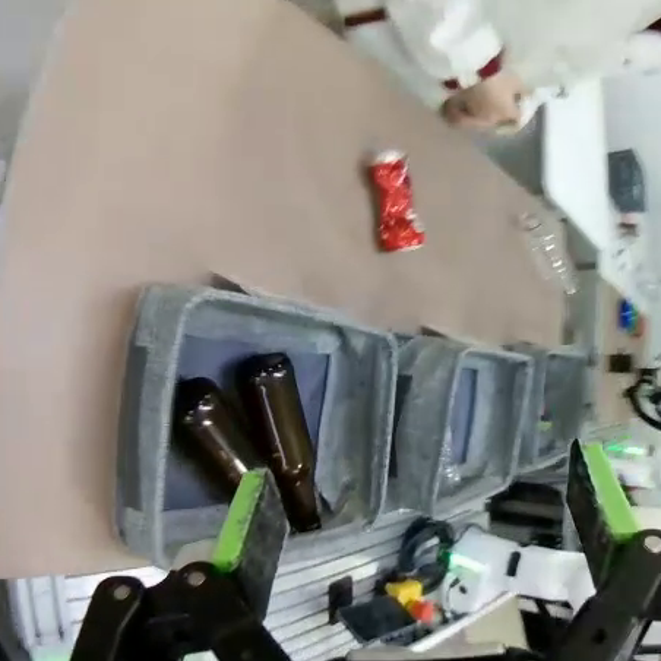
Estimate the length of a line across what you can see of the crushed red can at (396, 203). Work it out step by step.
Actual span ≈ 12.2 cm
Opposite edges: (389, 151), (403, 248)
Apparent span = sqrt((403 - 389)^2 + (248 - 151)^2) = 98 px
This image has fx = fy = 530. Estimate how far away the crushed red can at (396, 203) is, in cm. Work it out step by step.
Depth = focal length * actual span / apparent span = 530 * 12.2 / 98 = 66.0 cm
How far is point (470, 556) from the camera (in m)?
1.07
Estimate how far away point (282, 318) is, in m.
0.51
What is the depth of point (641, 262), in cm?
270.3
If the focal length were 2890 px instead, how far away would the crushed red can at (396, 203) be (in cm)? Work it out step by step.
Depth = focal length * actual span / apparent span = 2890 * 12.2 / 98 = 359.8 cm
